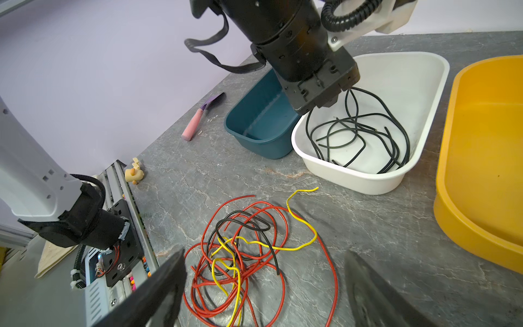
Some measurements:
The white plastic tub seen at [406, 77] sits toward which compass direction, west or east, if this photo was taken with the camera level and looking south?
A. east
B. west
B
For the part of the white plastic tub seen at [406, 77] to be deleted by the crop, which half of the frame should be trimmed off, left or right?
A. left
B. right
B
